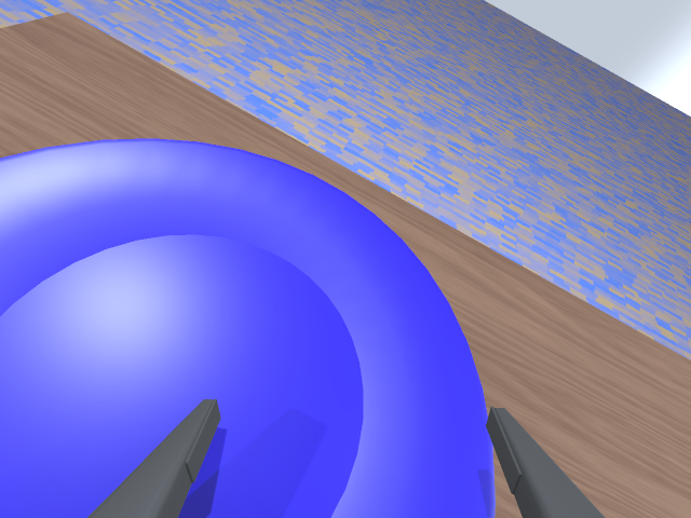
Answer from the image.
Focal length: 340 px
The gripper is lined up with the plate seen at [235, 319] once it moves 55 mm left and 10 mm up.
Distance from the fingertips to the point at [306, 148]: 189 mm.
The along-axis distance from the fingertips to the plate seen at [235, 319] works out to 41 mm.
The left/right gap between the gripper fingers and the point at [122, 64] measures 165 mm left.
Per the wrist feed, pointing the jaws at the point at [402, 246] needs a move up.
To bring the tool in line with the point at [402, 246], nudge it right.
